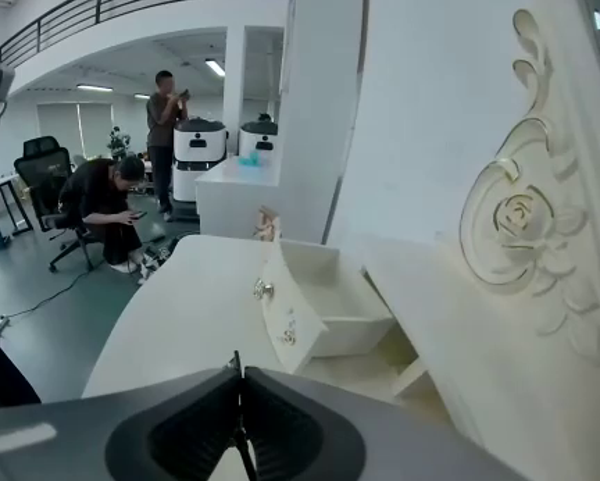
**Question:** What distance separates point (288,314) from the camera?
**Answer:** 19.2 cm.

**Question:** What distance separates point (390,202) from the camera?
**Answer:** 54.9 cm.

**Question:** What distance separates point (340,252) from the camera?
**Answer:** 32.7 cm.

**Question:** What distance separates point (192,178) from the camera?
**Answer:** 203.0 cm.

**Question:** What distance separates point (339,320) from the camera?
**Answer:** 18.0 cm.

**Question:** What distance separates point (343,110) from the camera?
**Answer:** 80.6 cm.

